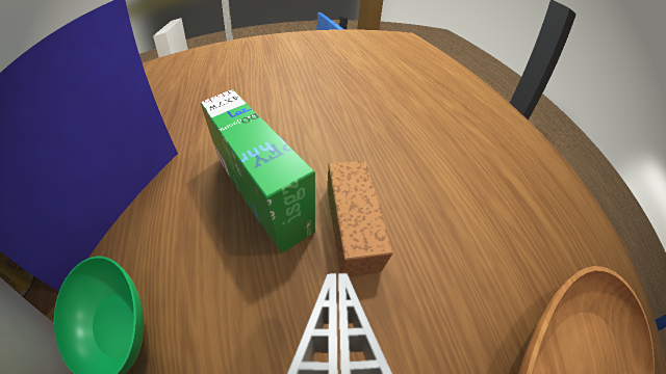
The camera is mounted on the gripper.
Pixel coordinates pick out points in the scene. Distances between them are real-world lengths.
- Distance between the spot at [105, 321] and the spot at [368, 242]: 21.4 cm
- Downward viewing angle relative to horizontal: 50 degrees
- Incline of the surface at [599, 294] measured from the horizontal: 37 degrees
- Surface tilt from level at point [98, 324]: 1 degree
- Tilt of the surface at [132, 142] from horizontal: 90 degrees
